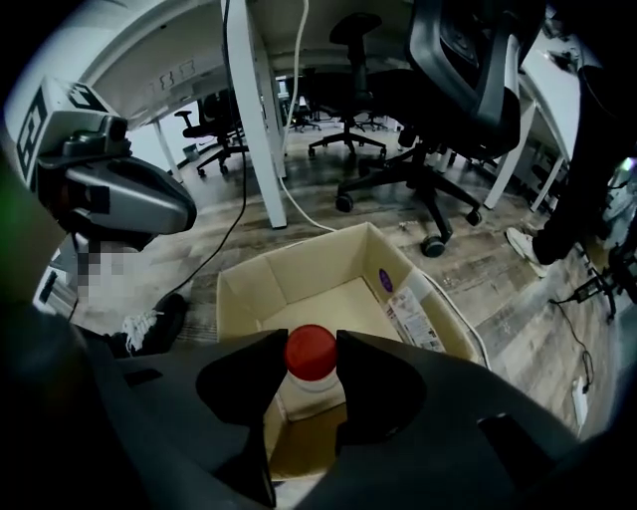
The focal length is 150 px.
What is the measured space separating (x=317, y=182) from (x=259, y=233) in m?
0.447

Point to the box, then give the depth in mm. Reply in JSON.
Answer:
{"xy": [299, 271], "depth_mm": 284}

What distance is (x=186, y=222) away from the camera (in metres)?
0.087

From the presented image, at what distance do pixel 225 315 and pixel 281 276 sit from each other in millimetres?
116

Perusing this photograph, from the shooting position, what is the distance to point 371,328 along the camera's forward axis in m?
0.291

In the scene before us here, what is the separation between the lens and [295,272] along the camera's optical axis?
0.926 feet

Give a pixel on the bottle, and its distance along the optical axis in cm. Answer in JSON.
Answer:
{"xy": [311, 393], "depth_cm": 22.3}

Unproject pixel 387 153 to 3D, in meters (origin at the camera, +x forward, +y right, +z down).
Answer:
(1.159, 0.668, -0.962)

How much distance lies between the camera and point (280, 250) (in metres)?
0.243

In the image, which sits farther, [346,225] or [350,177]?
[350,177]

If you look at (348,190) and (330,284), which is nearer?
(330,284)

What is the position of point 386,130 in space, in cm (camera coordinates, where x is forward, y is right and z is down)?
(228.6, 139.7, -249.1)

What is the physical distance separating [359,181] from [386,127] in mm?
3420

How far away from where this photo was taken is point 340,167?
88.9 cm

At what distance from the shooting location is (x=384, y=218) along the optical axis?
1.737ft

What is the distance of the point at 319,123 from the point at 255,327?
3.805 meters

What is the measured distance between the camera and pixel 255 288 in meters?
0.260

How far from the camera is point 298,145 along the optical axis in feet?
4.551

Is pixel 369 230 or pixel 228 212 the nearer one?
pixel 369 230

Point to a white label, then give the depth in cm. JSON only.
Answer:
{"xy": [409, 310], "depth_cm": 23.0}
